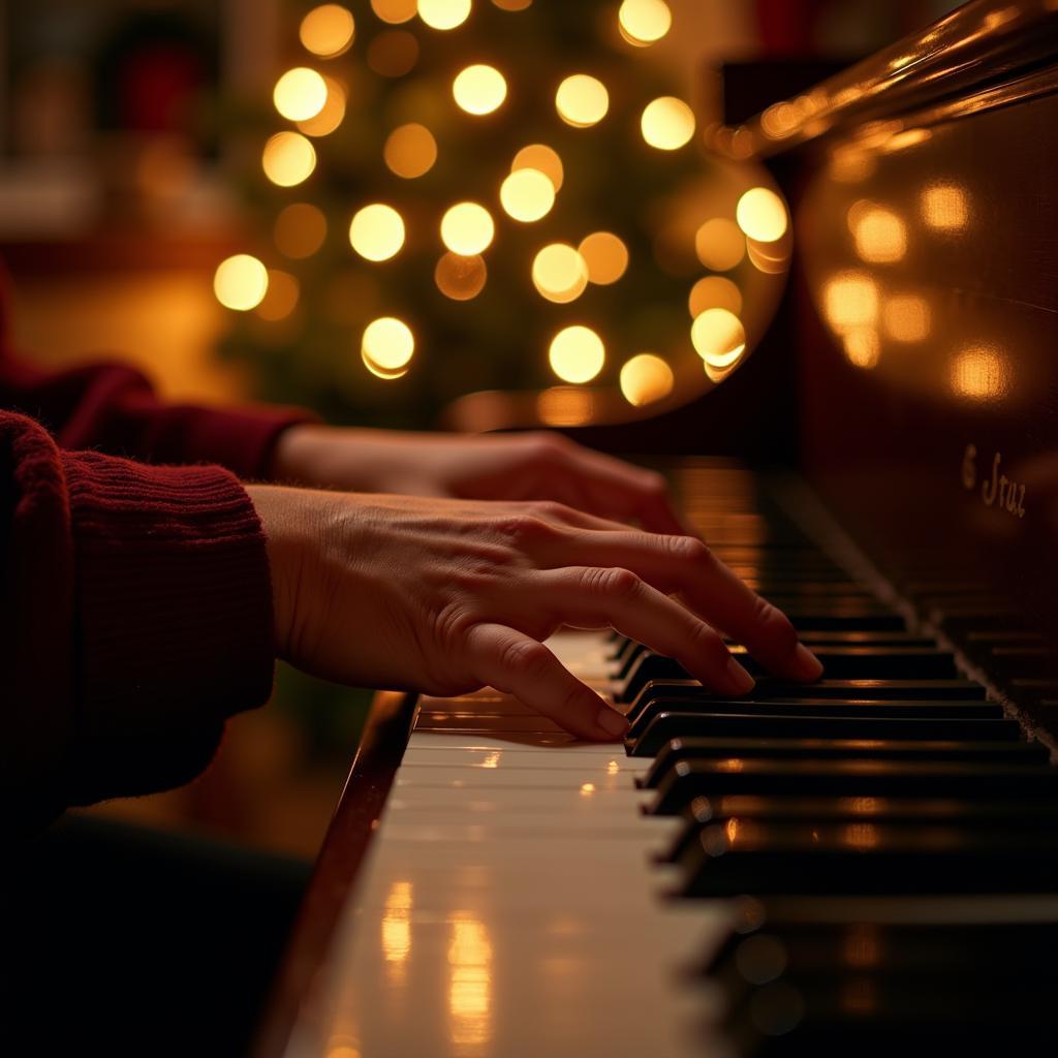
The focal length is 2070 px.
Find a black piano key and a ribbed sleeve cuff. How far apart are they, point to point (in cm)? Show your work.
Black piano key: pixel (841, 750), depth ≈ 51.0 cm
Ribbed sleeve cuff: pixel (164, 619), depth ≈ 53.2 cm
Difference in the image plane ≈ 17.4 cm
Depth difference = 53.2 - 51.0 = 2.2 cm
Distance = √(difference in the image plane² + depth difference²) = √(17.4² + 2.2²) = 17.5 cm
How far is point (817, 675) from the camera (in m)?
0.574
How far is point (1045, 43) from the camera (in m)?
0.494
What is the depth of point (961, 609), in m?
0.604
